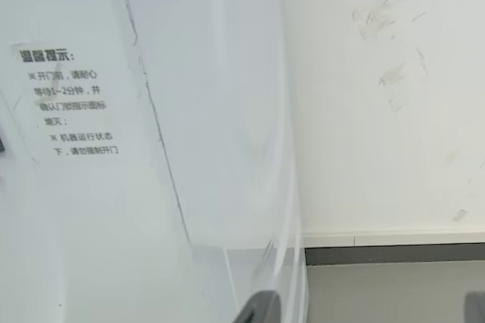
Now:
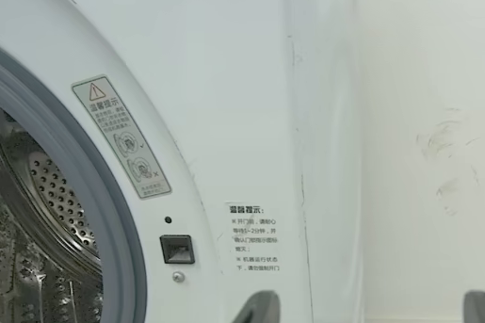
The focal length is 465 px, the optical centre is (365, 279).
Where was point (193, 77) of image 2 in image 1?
out of view
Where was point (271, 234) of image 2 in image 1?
[94, 96]
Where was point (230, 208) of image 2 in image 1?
[21, 55]
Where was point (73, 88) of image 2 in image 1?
out of view
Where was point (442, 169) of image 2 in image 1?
[383, 53]
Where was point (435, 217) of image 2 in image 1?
[377, 112]
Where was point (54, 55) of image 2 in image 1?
out of view
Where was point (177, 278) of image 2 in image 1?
out of view
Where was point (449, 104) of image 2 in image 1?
out of view
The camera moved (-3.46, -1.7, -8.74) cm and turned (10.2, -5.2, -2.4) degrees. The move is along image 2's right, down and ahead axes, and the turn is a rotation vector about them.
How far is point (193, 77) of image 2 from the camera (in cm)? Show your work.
In image 1: out of view, so can't triangulate
Estimated depth: about 27.2 cm
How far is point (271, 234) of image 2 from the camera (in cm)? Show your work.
In image 1: (94, 96)
Lens distortion: small
Corrected for the turn = (94, 96) rotated by (-10.2, 5.2, 2.4) degrees = (165, 183)
Parallax in x = 165 - 271 = -106 px
Pixels from centre = 165 - 365 = -200 px
Depth = (focal length * move right - pixels from centre * move ahead) / parallax = (465 * (-3.46) - (-200) * (-8.74)) / (-106) = (-1608.9 - 1748) / (-106) = -3356.9 / (-106) = 31.7 cm
